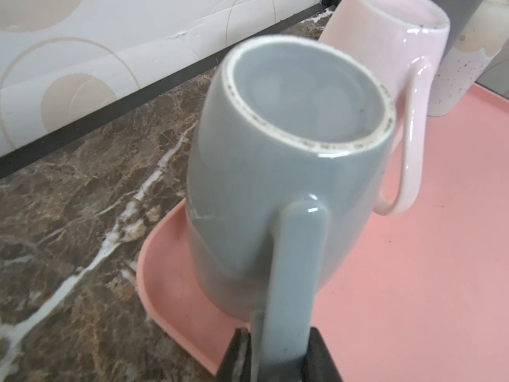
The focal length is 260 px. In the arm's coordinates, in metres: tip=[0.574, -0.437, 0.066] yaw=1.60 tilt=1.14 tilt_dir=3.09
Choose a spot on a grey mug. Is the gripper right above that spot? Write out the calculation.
Grey mug: at (291, 148)
Where the gripper would land: (274, 343)
Gap right in the image ~ -0.007 m (as if seen from straight overhead; perspective puts the point's pixel right of the landing spot)
Gap up in the image ~ 0.025 m
Image right, in the arm's axes = (cos(yaw), sin(yaw)) = (cos(1.60), sin(1.60)) = (-0.029, 1.000)
Image up, in the arm's axes = (-sin(yaw), cos(yaw)) = (-1.000, -0.029)
Move = gap right * image right + gap up * image up = -0.007 * (-0.029, 1.000) + 0.025 * (-1.000, -0.029) = (-0.025, -0.008) m
Goal = tip + move = (0.574, -0.437) + (-0.025, -0.008) = (0.549, -0.445) m
Distance to move = sqrt((-0.025)**2 + (-0.008)**2) = 0.026 m
Lined up (within 0.02 m)? 0.026 >= 0.02, so no
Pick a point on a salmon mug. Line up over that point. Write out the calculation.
Salmon mug: at (387, 26)
Where the gripper would land: (274, 343)
Gap right in the image ~ 0.042 m
Gap up in the image ~ 0.112 m
Image right, in the arm's axes = (cos(yaw), sin(yaw)) = (cos(1.60), sin(1.60)) = (-0.029, 1.000)
Image up, in the arm's axes = (-sin(yaw), cos(yaw)) = (-1.000, -0.029)
Move = gap right * image right + gap up * image up = 0.042 * (-0.029, 1.000) + 0.112 * (-1.000, -0.029) = (-0.113, 0.039) m
Goal = tip + move = (0.574, -0.437) + (-0.113, 0.039) = (0.461, -0.398) m
Distance to move = sqrt((-0.113)**2 + 0.039**2) = 0.120 m
Lined up already (within 0.02 m)? 0.120 >= 0.02, so no
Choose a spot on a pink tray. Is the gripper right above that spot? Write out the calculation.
Pink tray: at (472, 318)
Where the gripper would land: (274, 343)
Gap right in the image ~ 0.131 m
Gap up in the image ~ 0.022 m
Image right, in the arm's axes = (cos(yaw), sin(yaw)) = (cos(1.60), sin(1.60)) = (-0.029, 1.000)
Image up, in the arm's axes = (-sin(yaw), cos(yaw)) = (-1.000, -0.029)
Move = gap right * image right + gap up * image up = 0.131 * (-0.029, 1.000) + 0.022 * (-1.000, -0.029) = (-0.026, 0.130) m
Goal = tip + move = (0.574, -0.437) + (-0.026, 0.130) = (0.548, -0.307) m
Distance to move = sqrt((-0.026)**2 + 0.130**2) = 0.133 m
Lined up (within 0.02 m)? 0.133 >= 0.02, so no
